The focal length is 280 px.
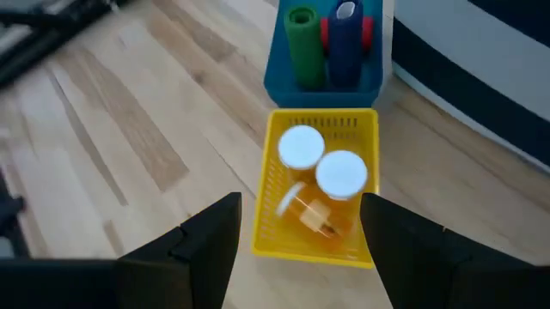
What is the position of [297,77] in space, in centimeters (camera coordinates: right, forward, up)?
(2.9, 35.9, 10.1)

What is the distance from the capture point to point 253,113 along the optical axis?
1.255 ft

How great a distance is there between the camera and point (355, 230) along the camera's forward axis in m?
0.29

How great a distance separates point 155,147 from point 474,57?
1.243 ft

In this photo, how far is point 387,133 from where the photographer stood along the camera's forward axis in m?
0.33

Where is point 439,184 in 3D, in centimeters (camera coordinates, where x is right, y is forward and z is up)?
(17.7, 29.9, -3.0)

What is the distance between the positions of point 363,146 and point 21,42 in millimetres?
650

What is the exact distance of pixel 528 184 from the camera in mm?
281

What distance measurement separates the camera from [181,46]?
46.4cm

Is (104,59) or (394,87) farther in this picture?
(104,59)

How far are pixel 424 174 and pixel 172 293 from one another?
1.030 feet

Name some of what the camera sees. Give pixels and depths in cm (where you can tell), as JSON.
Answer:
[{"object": "yellow tray", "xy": [277, 225], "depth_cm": 30.7}, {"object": "green bottle", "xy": [302, 34], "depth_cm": 28.7}, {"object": "blue tray", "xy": [277, 84]}, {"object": "red bottle", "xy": [368, 27]}, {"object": "small blue box", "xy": [311, 98], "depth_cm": 30.1}]

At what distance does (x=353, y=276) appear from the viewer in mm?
281

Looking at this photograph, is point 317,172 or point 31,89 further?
point 31,89

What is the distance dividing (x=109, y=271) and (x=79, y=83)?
567 millimetres

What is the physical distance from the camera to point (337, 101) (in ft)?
0.98

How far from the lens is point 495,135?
0.28 meters

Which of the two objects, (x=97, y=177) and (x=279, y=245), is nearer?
(x=279, y=245)
